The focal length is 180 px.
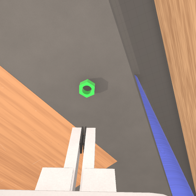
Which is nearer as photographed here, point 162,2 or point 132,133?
point 132,133

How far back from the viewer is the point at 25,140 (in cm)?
23.3

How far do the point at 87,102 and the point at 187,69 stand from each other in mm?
608

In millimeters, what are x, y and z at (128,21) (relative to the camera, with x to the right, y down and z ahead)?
(148, -371, 859)

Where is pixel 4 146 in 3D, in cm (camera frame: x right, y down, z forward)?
(-12.6, 6.5, 23.8)

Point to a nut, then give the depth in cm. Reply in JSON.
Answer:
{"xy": [85, 92], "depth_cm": 19.3}

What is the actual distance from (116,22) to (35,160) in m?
0.21

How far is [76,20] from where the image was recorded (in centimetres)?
16.3

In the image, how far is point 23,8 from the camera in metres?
0.16

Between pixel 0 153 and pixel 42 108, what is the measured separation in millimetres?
102

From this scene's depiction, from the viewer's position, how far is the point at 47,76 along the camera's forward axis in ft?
0.62

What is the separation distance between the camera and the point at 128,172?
0.26m

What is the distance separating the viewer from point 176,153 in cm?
125.5

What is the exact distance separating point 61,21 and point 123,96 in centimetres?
10.1

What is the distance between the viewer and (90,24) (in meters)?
0.17

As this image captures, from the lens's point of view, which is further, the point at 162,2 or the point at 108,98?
the point at 162,2

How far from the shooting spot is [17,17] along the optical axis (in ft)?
0.54

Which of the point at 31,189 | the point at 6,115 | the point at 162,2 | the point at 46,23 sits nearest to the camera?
the point at 46,23
